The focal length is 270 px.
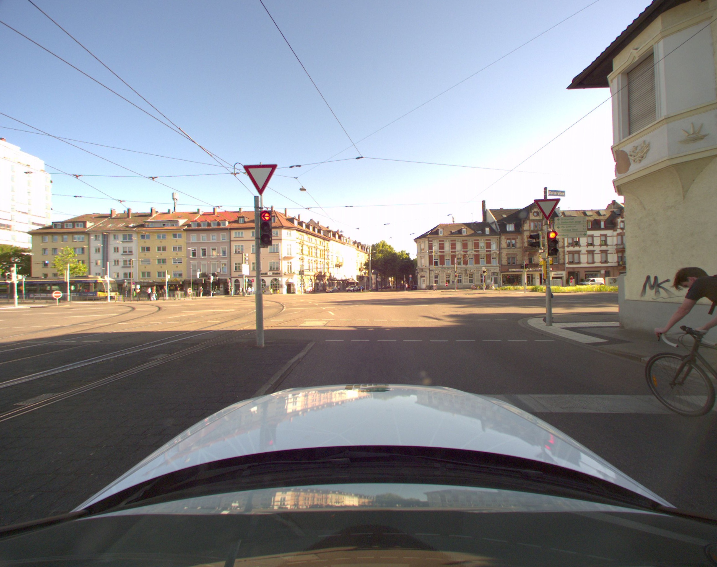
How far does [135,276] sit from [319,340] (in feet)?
233

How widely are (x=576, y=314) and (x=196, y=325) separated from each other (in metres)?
15.0

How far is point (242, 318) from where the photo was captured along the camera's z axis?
37.7 feet

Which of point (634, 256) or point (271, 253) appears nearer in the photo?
point (634, 256)

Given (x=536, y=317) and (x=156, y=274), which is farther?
(x=156, y=274)

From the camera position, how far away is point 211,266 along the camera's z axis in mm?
58469

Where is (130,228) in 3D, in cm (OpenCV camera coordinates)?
(-5100, -1145, 5859)

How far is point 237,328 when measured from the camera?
29.4 ft

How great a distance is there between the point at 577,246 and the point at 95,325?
73.2 metres

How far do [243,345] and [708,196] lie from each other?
1066cm

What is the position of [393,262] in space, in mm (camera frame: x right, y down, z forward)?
(7768, -4948, 69480)

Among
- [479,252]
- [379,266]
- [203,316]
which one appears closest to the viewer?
[203,316]

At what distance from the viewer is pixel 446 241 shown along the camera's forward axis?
189 feet

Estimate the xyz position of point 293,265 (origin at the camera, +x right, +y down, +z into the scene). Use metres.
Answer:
(-15.50, -3.53, 59.20)

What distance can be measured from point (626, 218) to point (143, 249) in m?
75.5

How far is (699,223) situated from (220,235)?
65.7 m

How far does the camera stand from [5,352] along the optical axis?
626 cm

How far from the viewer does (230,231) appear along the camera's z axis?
5829 cm

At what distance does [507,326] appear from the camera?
908 cm

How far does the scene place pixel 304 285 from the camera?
63.2 meters

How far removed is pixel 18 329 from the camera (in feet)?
34.7

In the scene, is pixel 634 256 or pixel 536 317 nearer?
pixel 634 256

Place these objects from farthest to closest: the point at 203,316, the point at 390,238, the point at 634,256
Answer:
the point at 390,238, the point at 203,316, the point at 634,256
